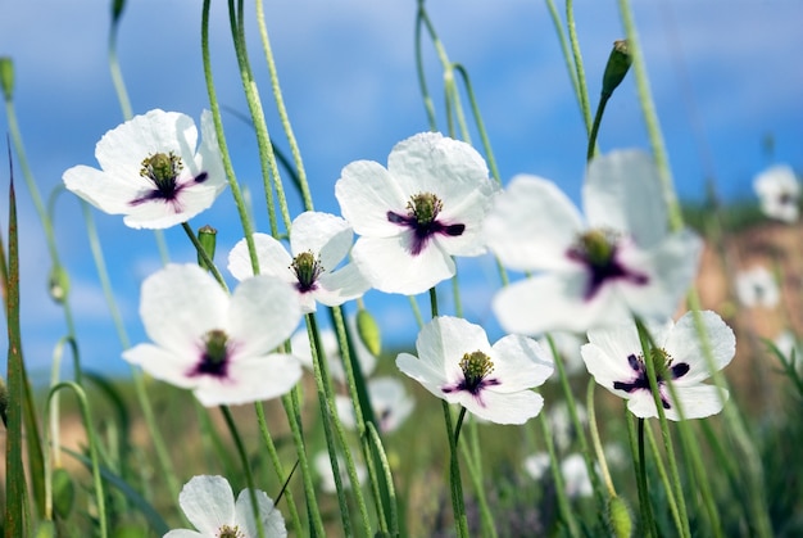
**Question:** Determine whether the purple flower center seen at (x=602, y=262) is wider than 3.3 cm.
**Answer:** no

**Question:** Jaw opening for the flower center seen at (x=425, y=220)?
**Answer:** 2.0 cm

**Question:** How long is the veined petal seen at (x=400, y=265) please?
**Answer:** 3.2 cm

**Question:** So how long's the green seed pod seen at (x=616, y=67)?
**Answer:** 1.7 cm

